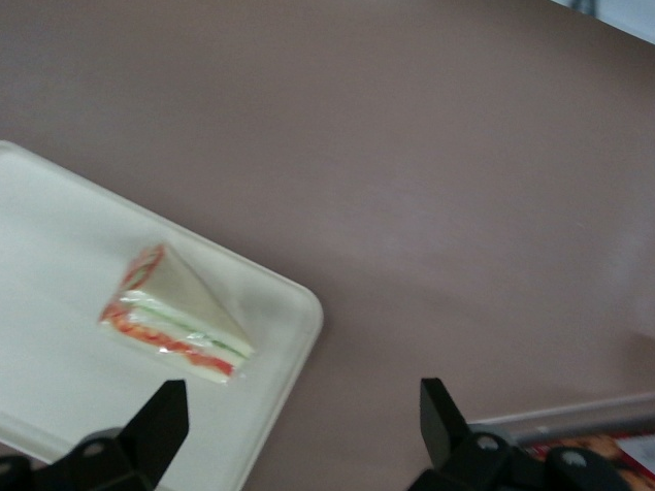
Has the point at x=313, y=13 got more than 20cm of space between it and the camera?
yes
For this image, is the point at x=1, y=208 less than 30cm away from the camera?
no
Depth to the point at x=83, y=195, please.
39.7cm
